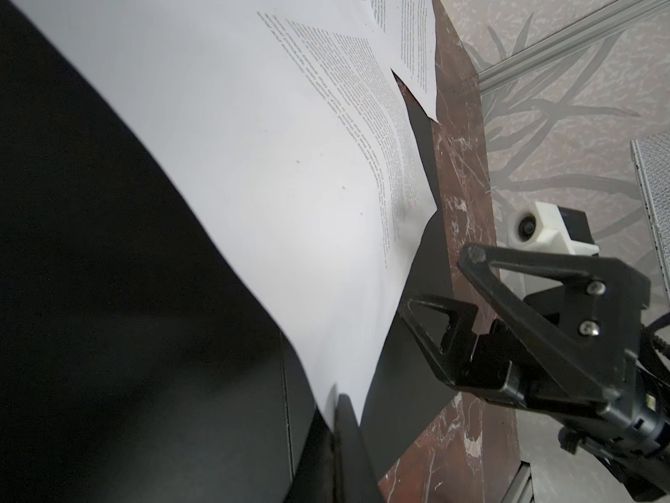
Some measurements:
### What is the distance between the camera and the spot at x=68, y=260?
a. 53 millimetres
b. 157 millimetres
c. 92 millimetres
c. 92 millimetres

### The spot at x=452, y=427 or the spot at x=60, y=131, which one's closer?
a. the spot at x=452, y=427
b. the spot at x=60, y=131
b. the spot at x=60, y=131

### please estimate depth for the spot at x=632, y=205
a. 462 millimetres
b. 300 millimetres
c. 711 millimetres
a. 462 millimetres

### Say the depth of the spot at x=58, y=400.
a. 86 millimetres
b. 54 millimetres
a. 86 millimetres

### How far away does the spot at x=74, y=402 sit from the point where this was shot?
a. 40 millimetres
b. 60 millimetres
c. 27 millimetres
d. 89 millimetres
d. 89 millimetres

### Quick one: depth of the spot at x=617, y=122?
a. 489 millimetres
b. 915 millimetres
a. 489 millimetres

